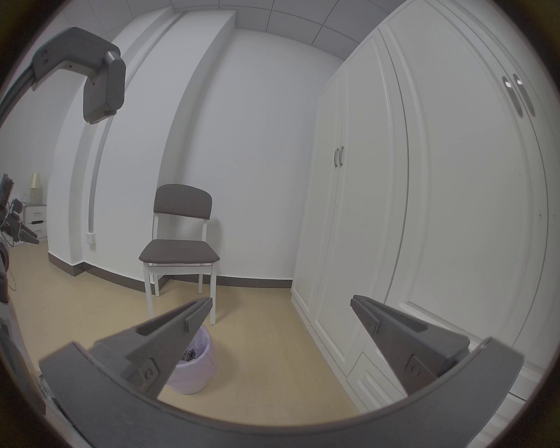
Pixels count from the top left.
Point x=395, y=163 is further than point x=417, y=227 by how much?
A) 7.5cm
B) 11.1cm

A

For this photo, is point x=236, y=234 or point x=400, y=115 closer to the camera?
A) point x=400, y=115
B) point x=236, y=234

A

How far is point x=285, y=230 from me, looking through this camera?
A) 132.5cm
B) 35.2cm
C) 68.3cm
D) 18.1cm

A

